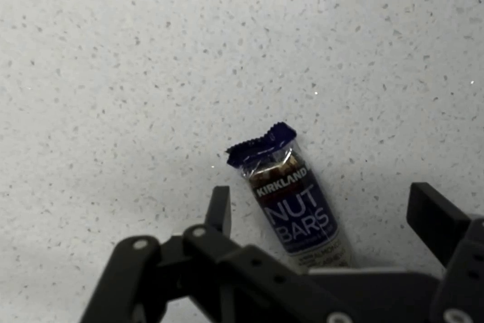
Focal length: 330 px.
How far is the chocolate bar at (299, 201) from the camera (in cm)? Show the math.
True size ≈ 3.5 cm
Endpoints: (267, 218), (321, 190)
Size in pixels = √((321 − 267)² + (218 − 190)²) = 61 px
Distance from the camera = focal length × true size ÷ size in pixels = 330 × 3.5 ÷ 61 = 18.9 cm
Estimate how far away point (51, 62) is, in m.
0.195
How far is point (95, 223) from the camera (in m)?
0.217
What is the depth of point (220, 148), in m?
0.200
